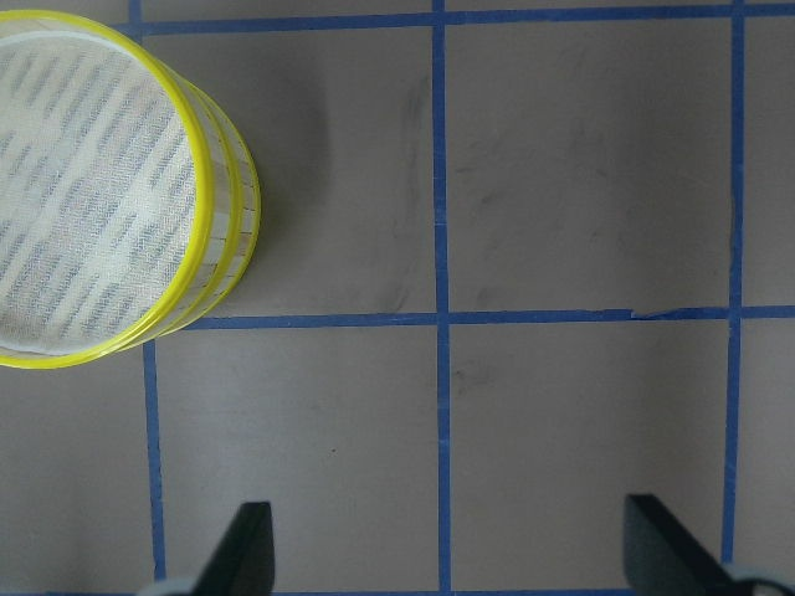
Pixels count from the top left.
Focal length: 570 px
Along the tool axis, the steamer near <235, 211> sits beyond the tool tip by 0.25 m.
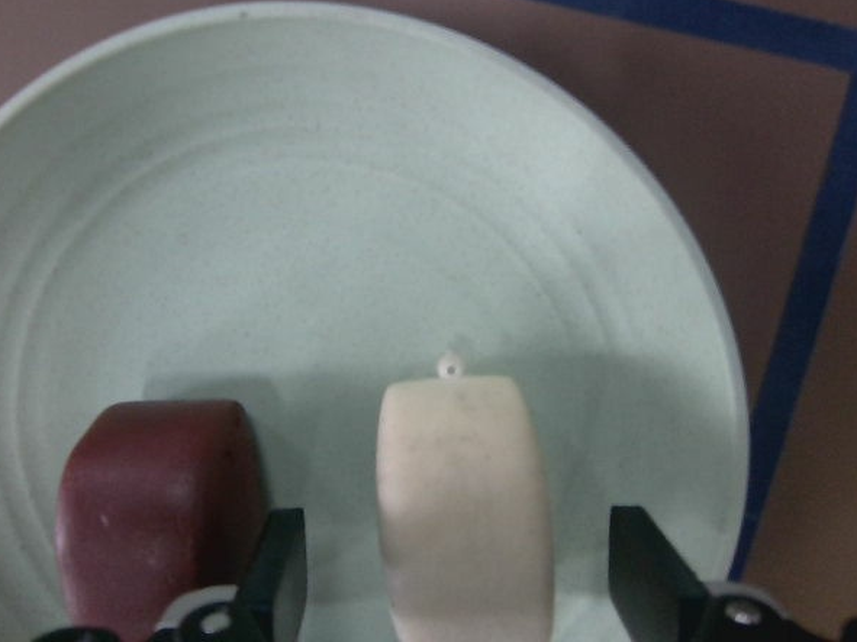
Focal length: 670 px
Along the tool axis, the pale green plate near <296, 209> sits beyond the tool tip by 0.01 m.
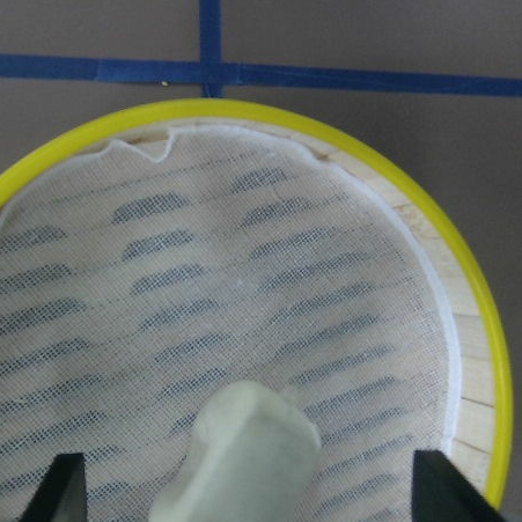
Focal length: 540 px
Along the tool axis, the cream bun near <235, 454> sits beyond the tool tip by 0.04 m.
